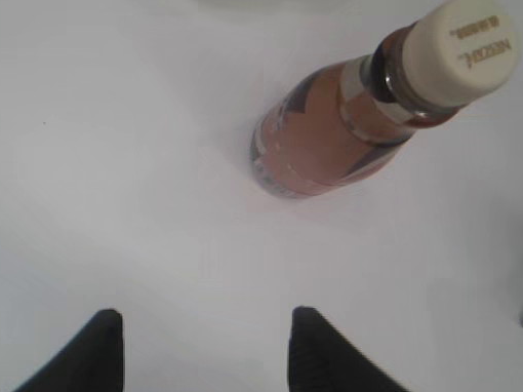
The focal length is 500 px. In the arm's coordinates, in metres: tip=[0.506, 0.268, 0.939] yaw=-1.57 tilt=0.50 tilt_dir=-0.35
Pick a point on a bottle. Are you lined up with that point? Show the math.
Bottle: pixel (352, 115)
Where the gripper would land: (148, 298)
Offset right in the picture: about 0.069 m
Offset up in the picture: about 0.077 m
Picture right, in the arm's axes = (cos(yaw), sin(yaw)) = (cos(-1.57), sin(-1.57)) = (0.001, -1.000)
Picture up, in the arm's axes = (-sin(yaw), cos(yaw)) = (1.000, 0.001)
Move = offset right * picture right + offset up * picture up = 0.069 * (0.001, -1.000) + 0.077 * (1.000, 0.001) = (0.077, -0.069) m
New position = tip + move = (0.506, 0.268) + (0.077, -0.069) = (0.583, 0.199) m
Distance to move = sqrt(0.077^2 + (-0.069)^2) = 0.103 m
Lined up (within 0.02 m)? 0.103 >= 0.02, so no
